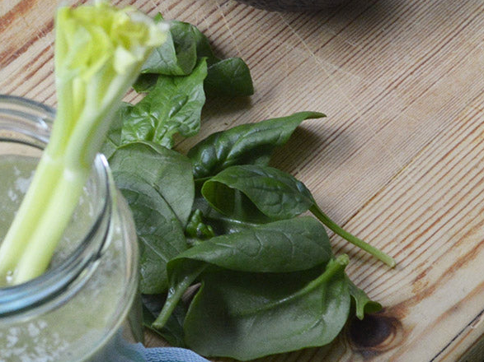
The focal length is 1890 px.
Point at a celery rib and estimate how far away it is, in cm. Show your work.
Pixel: (75, 127)
Opposite edges: (15, 283), (120, 9)
Span in pixels = √((120 - 15)² + (283 - 9)²) = 293 px
Physical span ≈ 7.7 cm
Distance from the camera = focal length · physical span / span in pixels = 1890 · 7.7 / 293 = 49.7 cm
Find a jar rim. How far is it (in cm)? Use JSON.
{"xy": [4, 292], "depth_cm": 51.3}
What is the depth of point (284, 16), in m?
0.732
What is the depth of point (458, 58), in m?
0.717
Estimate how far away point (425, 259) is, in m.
0.675
